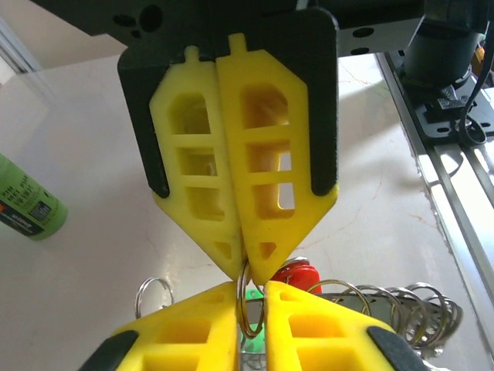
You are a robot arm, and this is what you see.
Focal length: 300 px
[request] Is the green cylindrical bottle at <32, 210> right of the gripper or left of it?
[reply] left
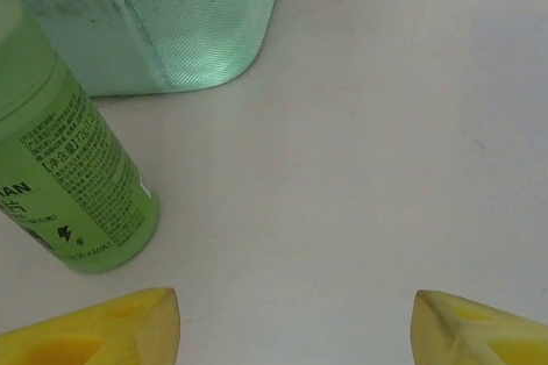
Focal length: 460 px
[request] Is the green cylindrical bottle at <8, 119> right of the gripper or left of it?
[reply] left
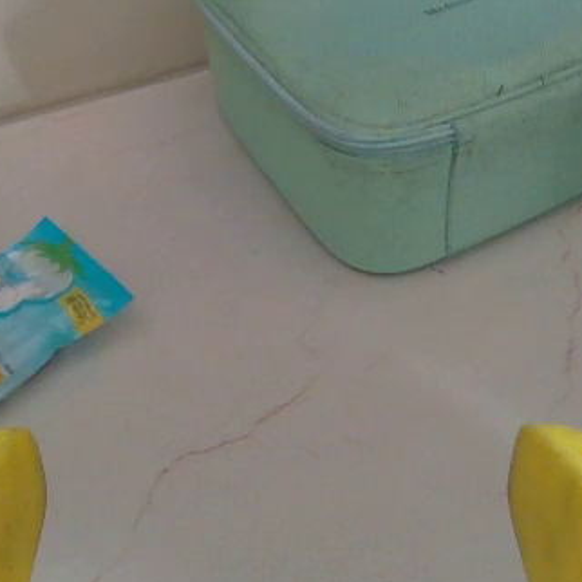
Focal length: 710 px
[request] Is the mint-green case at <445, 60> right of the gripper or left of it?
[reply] right
